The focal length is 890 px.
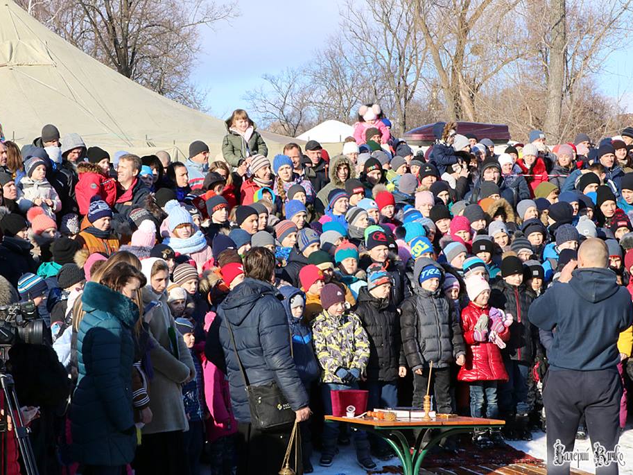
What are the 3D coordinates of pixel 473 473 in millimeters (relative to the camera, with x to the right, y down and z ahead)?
(1321, 1988, 7468)

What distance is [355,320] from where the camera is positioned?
25.1ft

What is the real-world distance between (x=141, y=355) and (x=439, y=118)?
1146 inches

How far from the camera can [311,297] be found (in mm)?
7914

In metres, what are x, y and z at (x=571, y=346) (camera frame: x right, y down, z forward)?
(1.71, 0.73, 5.94)

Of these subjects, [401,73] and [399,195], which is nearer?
[399,195]

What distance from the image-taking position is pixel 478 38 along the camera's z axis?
1007 inches

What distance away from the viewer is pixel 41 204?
8.54 m

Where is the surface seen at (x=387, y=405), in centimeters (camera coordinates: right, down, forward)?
(63, 150, 793)

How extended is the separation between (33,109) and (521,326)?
8.53 metres

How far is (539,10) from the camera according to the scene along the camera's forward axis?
2179cm

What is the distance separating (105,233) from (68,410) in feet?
9.74

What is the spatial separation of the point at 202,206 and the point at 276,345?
14.4ft

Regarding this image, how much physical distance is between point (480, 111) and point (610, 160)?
12065 millimetres

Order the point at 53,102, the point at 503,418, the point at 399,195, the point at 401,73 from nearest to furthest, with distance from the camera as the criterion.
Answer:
the point at 503,418 → the point at 399,195 → the point at 53,102 → the point at 401,73

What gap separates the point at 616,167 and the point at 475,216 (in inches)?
174

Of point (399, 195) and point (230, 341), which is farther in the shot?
point (399, 195)

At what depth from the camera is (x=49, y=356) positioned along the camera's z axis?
474 centimetres

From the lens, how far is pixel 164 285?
6.13 metres

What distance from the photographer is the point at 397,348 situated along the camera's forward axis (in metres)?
8.02

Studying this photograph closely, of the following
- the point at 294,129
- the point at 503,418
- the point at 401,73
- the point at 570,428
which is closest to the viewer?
the point at 570,428

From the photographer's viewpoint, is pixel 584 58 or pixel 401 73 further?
pixel 401 73

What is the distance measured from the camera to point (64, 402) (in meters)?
4.94
